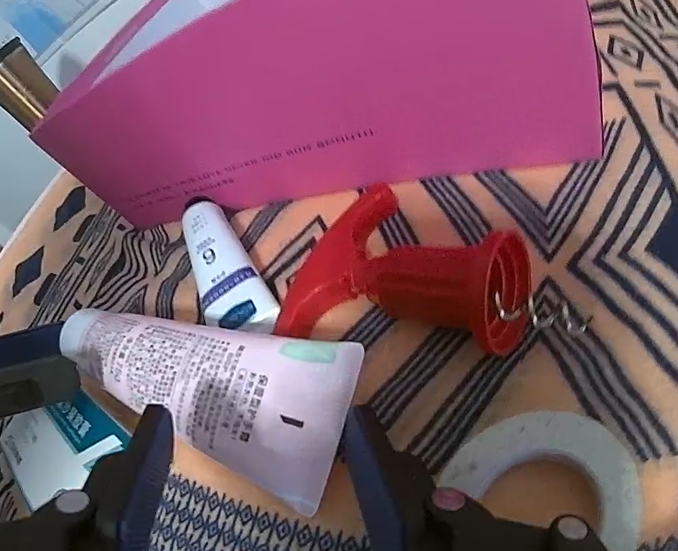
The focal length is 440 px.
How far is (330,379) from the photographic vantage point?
0.411 feet

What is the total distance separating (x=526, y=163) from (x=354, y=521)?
15.1 centimetres

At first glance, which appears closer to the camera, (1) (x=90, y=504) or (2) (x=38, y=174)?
(1) (x=90, y=504)

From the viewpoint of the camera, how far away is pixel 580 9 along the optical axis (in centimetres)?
10.8

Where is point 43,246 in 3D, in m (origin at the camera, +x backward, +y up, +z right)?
(-0.373, 0.034, -0.294)

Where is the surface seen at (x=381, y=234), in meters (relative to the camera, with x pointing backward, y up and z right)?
(-0.186, 0.017, 0.018)

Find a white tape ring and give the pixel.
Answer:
(546,451)

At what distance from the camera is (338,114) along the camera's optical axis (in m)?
0.17

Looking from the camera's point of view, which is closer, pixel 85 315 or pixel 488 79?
pixel 488 79

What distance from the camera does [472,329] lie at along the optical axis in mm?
122

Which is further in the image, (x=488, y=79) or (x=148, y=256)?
(x=148, y=256)

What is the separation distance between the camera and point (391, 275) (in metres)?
0.15

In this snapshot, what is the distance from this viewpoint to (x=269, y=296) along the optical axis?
0.18m

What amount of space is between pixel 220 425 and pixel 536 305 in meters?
0.11

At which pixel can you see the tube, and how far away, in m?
(245,394), 0.129 m

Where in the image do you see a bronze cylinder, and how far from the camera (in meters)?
[19, 85], 0.409 meters

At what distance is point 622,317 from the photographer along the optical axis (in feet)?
0.39

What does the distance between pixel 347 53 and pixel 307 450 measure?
0.440ft

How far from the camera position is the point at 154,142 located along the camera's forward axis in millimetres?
206

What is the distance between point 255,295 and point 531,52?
0.14 m
